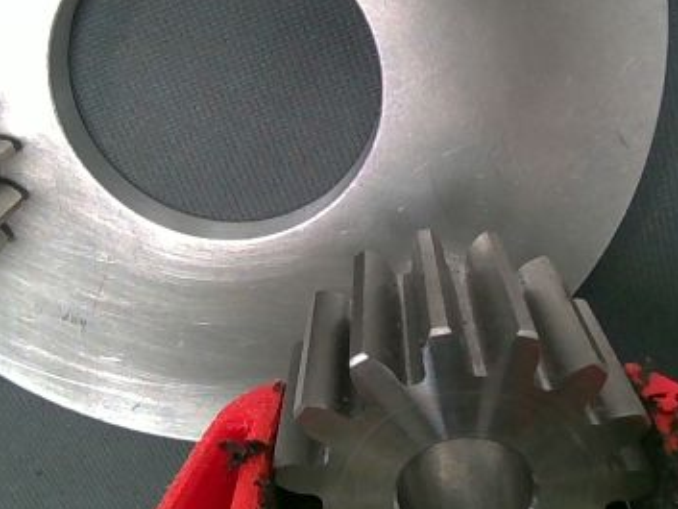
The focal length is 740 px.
Prompt: From where this photo was taken, how far away is the smaller gear @ column 467, row 488? Roughly is fine.
Response: Roughly 83 mm from the viewpoint.

Prompt: How far away from the viewer does the point at column 143, row 498 sit? Roughly is fine.
Response: I'd estimate 159 mm.

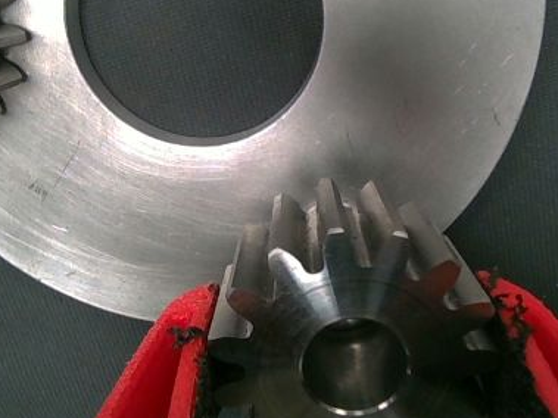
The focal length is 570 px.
Prompt: From where this photo was taken, how far away is the point at column 293, row 65? Roughly is fine.
Response: Roughly 117 mm from the viewpoint.

Prompt: How far away from the viewer does the smaller gear @ column 351, row 349 sit? Roughly is fine.
Response: I'd estimate 85 mm.

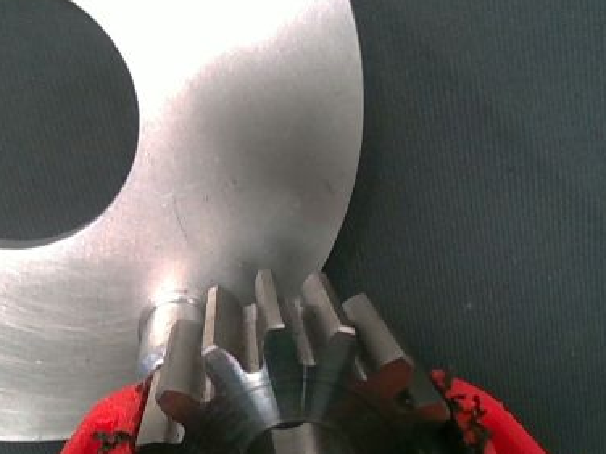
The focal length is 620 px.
Prompt: From where this photo was taken, how far away is the round metal plate @ column 242, row 99? Roughly is fine.
Response: Roughly 122 mm from the viewpoint.

Prompt: How far away from the viewer does the point at column 455, row 213 sit? Roughly is fine.
Response: I'd estimate 143 mm.

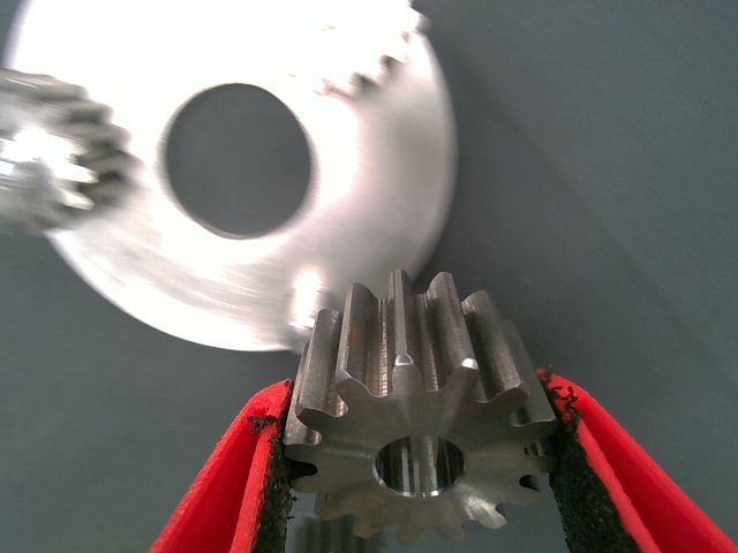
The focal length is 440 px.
Prompt: From where this photo was taken, how far away is the point at column 505, row 459? Roughly is fine.
Response: Roughly 78 mm from the viewpoint.

Prompt: How far away from the viewer does the larger gear @ column 415, row 426 sit? Roughly is fine.
Response: I'd estimate 74 mm.

